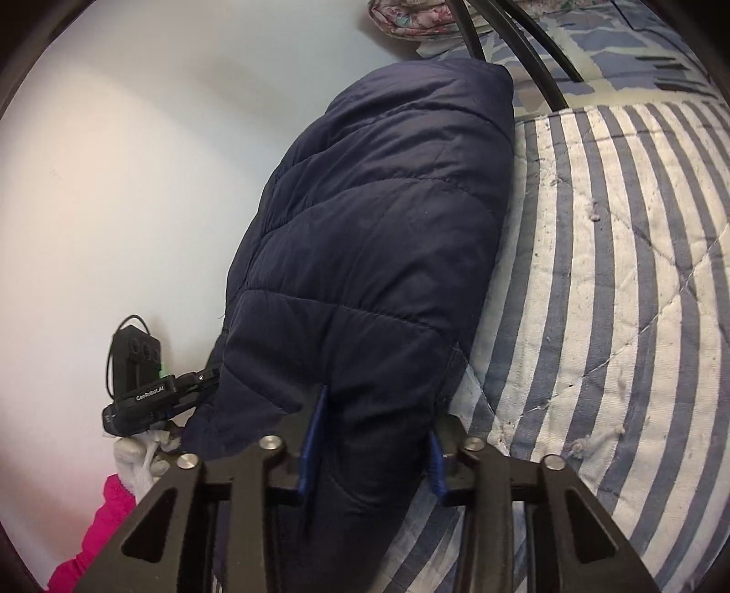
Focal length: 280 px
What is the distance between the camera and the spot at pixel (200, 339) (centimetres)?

40.4 cm

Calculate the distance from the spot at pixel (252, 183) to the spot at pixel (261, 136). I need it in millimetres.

103 mm

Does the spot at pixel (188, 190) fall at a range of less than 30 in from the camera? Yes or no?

yes

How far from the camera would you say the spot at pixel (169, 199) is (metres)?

0.344 m

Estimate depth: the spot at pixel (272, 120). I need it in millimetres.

431 mm

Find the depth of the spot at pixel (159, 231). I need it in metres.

0.341 m

